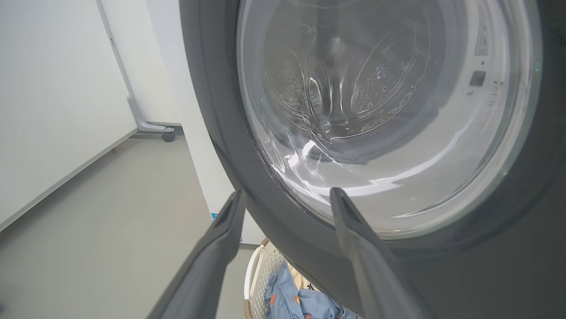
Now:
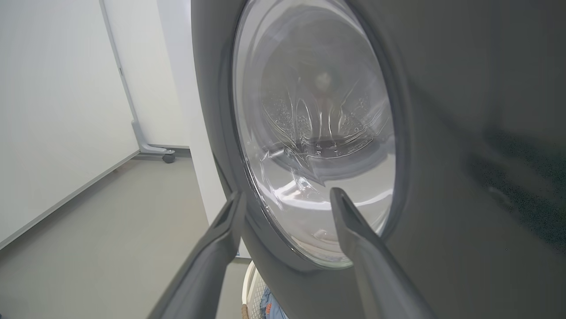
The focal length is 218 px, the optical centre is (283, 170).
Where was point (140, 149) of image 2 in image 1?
[138, 127]
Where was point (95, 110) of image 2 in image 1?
[87, 85]
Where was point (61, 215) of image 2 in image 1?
[58, 197]
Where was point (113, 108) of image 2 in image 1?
[106, 83]
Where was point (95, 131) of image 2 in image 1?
[88, 108]
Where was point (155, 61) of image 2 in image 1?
[149, 29]
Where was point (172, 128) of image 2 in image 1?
[171, 104]
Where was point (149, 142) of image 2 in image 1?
[147, 119]
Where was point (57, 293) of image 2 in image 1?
[55, 279]
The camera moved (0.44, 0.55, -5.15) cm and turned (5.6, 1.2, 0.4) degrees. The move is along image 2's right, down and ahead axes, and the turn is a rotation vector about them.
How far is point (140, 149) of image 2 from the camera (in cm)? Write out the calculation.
Match in image 1: (138, 127)
Lens distortion: small
Without the rotation = (138, 127) rotated by (-5.6, -1.2, -0.4) degrees = (133, 149)
Parallax in x = 133 - 140 = -7 px, too small to triangulate
Depth ~ 104.4 cm
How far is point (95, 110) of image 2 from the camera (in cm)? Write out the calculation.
Match in image 1: (87, 85)
Lens distortion: too large to triangulate
Depth ~ 79.7 cm
